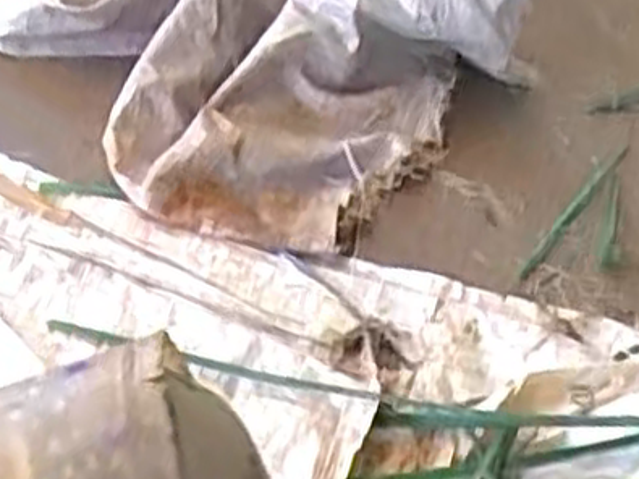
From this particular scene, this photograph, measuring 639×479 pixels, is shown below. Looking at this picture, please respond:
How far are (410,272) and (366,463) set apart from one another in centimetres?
20.2

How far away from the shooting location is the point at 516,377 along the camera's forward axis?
921 mm

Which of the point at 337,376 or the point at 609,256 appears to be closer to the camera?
the point at 337,376

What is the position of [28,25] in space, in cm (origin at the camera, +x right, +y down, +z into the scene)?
(-28.9, -21.3, 108.3)

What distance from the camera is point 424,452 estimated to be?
0.840m

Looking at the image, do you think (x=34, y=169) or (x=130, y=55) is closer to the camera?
(x=34, y=169)

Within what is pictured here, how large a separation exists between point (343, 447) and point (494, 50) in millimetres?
415

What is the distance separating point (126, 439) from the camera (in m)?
0.326

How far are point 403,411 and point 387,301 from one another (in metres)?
0.121

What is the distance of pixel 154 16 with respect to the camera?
3.560 feet

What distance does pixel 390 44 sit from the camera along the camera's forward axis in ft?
3.372

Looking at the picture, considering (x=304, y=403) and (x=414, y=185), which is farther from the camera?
(x=414, y=185)

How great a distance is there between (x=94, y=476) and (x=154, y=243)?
0.659m

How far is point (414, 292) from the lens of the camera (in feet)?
3.169

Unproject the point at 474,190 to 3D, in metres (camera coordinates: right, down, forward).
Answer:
(0.144, -0.046, 1.054)

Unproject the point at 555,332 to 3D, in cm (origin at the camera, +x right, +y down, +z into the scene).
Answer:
(19.8, 7.8, 96.5)

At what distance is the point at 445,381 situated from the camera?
2.896ft

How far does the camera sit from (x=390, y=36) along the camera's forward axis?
3.374ft

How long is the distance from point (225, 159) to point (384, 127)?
0.543ft

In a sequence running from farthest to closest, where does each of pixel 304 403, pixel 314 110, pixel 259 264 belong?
pixel 314 110 > pixel 259 264 > pixel 304 403

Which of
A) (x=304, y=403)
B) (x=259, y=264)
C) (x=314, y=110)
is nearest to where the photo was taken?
(x=304, y=403)

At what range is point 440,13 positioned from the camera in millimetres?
1023

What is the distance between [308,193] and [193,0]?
0.731 feet
